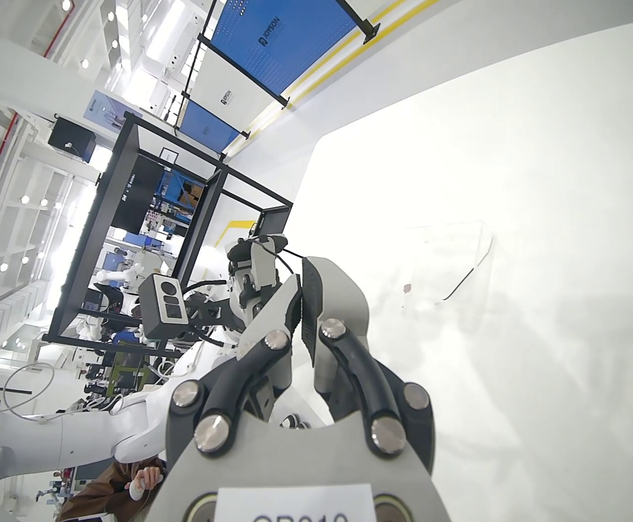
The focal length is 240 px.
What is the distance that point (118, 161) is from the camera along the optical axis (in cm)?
71.7

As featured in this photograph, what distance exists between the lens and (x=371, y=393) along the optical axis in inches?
2.53

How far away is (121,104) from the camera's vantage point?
2686 millimetres

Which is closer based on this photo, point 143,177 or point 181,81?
point 143,177

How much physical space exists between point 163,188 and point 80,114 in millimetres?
1209

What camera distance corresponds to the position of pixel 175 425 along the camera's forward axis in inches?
2.37

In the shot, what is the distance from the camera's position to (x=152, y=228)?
2.837 metres

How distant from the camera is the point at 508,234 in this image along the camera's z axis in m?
0.257

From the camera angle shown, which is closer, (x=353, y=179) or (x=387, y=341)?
(x=387, y=341)

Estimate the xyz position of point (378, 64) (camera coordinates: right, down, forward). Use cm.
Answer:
(49.2, -139.4, 169.2)

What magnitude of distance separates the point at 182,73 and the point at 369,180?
5402 mm

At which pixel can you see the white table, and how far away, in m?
(519, 148), 0.271 m

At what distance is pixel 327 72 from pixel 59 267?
4.738 metres

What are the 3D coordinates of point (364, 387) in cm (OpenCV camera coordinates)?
(1.5, 3.8, 6.6)

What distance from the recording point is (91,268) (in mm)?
816

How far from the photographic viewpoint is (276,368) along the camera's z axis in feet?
0.257

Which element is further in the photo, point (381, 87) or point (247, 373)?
point (381, 87)

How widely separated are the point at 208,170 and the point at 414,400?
4.235 m
